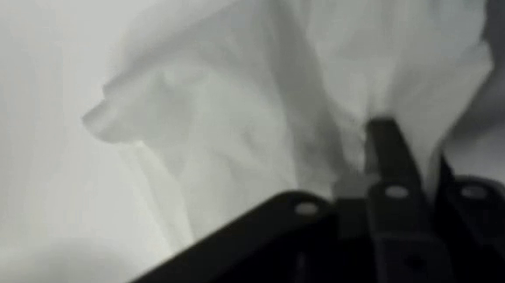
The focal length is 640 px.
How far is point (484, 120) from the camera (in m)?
0.17
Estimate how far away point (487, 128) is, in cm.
17.3
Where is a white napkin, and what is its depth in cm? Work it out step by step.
Pixel: (348, 45)
Endpoints: (108, 141), (485, 44)
Size in pixels = sqrt((485 - 108)^2 + (141 - 44)^2) = 389 px
Physical size: about 10.5 cm
Depth = focal length * physical size / size in pixels = 640 * 10.5 / 389 = 17.3 cm
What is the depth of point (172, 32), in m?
0.17
